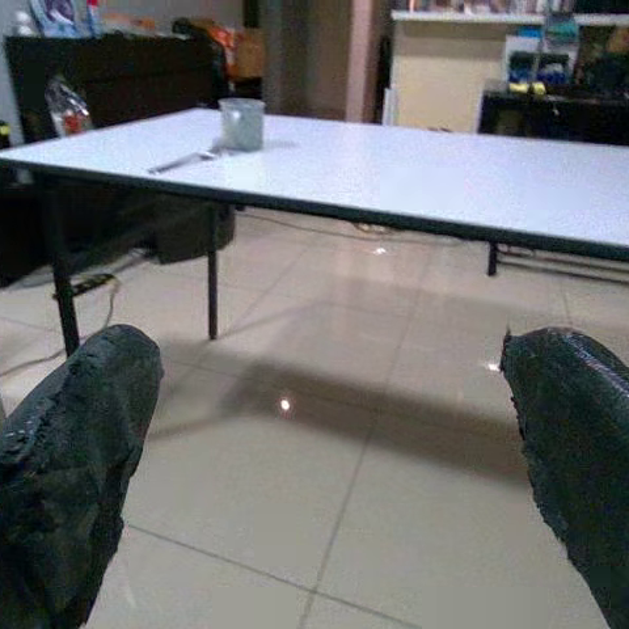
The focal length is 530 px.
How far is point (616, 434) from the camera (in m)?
0.070
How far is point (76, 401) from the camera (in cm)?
7.2
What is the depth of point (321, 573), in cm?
92.1
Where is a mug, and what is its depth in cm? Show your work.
Pixel: (241, 114)
Edges: (222, 125), (262, 125)
Span in pixels = 262 - 222 = 40 px
Real span ≈ 7.1 cm
Distance = focal length · real span / span in pixels = 530 · 7.1 / 40 = 94.1 cm
